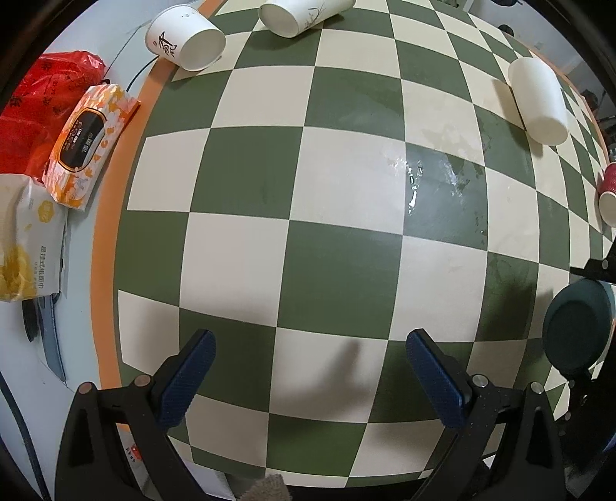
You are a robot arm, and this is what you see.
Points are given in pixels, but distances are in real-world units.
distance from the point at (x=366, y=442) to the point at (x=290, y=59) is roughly 35.3cm
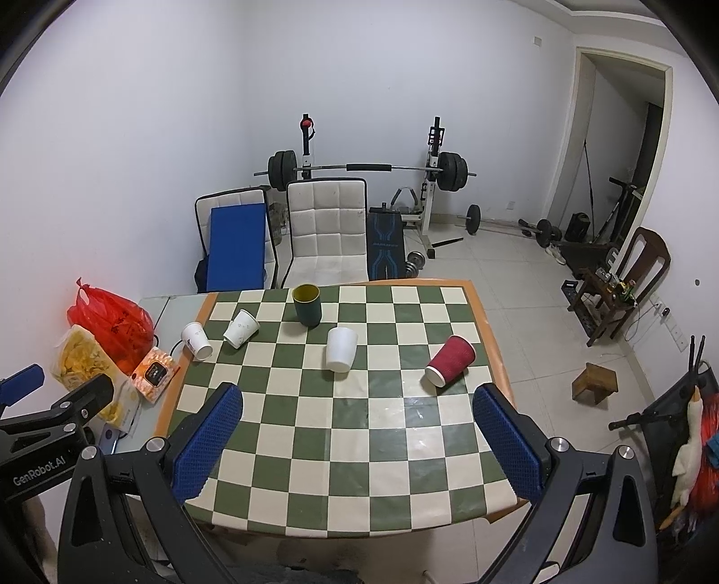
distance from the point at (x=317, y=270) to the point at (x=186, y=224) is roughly 72.8cm
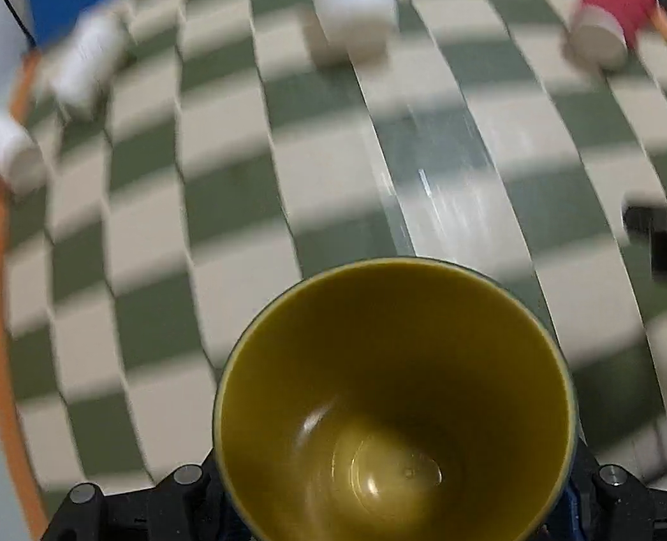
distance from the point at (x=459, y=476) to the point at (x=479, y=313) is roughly 6.2cm
